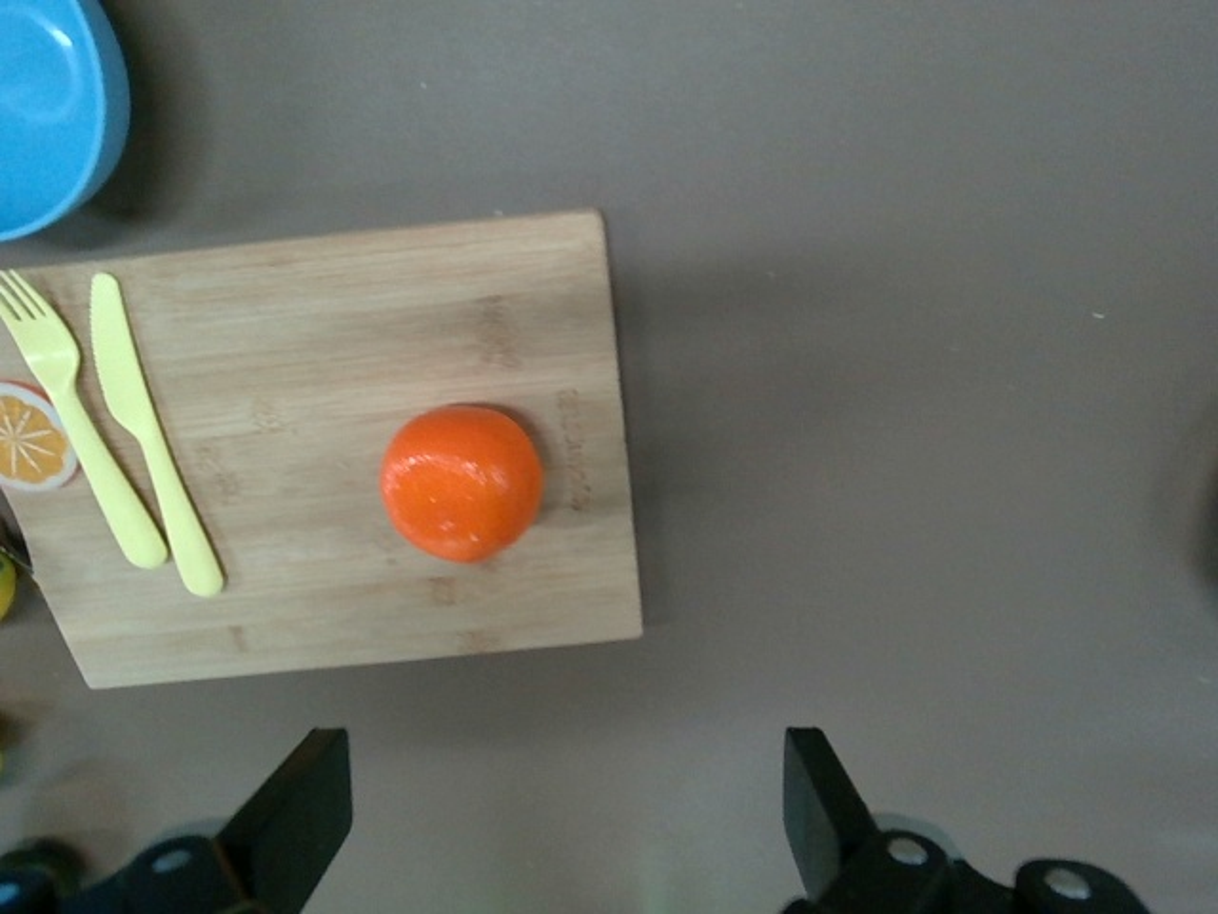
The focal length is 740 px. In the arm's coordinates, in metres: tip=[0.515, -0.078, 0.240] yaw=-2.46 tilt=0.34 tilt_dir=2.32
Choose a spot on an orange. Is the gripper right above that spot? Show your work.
Orange: pixel (463, 476)
Where the gripper would land: (582, 401)
Offset right in the picture ≈ -0.051 m
Offset up in the picture ≈ -0.012 m
Picture right, in the arm's axes = (cos(yaw), sin(yaw)) = (cos(-2.46), sin(-2.46)) = (-0.777, -0.630)
Picture up, in the arm's axes = (-sin(yaw), cos(yaw)) = (0.630, -0.777)
Move = offset right * picture right + offset up * picture up = -0.051 * (-0.777, -0.630) + (-0.012) * (0.630, -0.777) = (0.032, 0.041) m
Goal = tip + move = (0.515, -0.078) + (0.032, 0.041) = (0.547, -0.037) m
Length of the move = sqrt(0.032^2 + 0.041^2) = 0.052 m
Lined up (within 0.02 m)? 0.052 >= 0.02, so no
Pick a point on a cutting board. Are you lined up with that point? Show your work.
Cutting board: pixel (294, 353)
Where the gripper would land: (582, 401)
Offset right in the picture ≈ -0.139 m
Offset up in the picture ≈ 0.028 m
Picture right, in the arm's axes = (cos(yaw), sin(yaw)) = (cos(-2.46), sin(-2.46)) = (-0.777, -0.630)
Picture up, in the arm's axes = (-sin(yaw), cos(yaw)) = (0.630, -0.777)
Move = offset right * picture right + offset up * picture up = -0.139 * (-0.777, -0.630) + 0.028 * (0.630, -0.777) = (0.126, 0.066) m
Goal = tip + move = (0.515, -0.078) + (0.126, 0.066) = (0.641, -0.012) m
Length of the move = sqrt(0.126^2 + 0.066^2) = 0.142 m
Lined up (within 0.02 m)? 0.142 >= 0.02, so no
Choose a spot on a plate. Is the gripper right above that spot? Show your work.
Plate: pixel (65, 96)
Where the gripper would land: (582, 401)
Offset right in the picture ≈ -0.217 m
Offset up in the picture ≈ 0.142 m
Picture right, in the arm's axes = (cos(yaw), sin(yaw)) = (cos(-2.46), sin(-2.46)) = (-0.777, -0.630)
Picture up, in the arm's axes = (-sin(yaw), cos(yaw)) = (0.630, -0.777)
Move = offset right * picture right + offset up * picture up = -0.217 * (-0.777, -0.630) + 0.142 * (0.630, -0.777) = (0.258, 0.026) m
Goal = tip + move = (0.515, -0.078) + (0.258, 0.026) = (0.773, -0.052) m
Length of the move = sqrt(0.258^2 + 0.026^2) = 0.259 m
Lined up (within 0.02 m)? 0.259 >= 0.02, so no
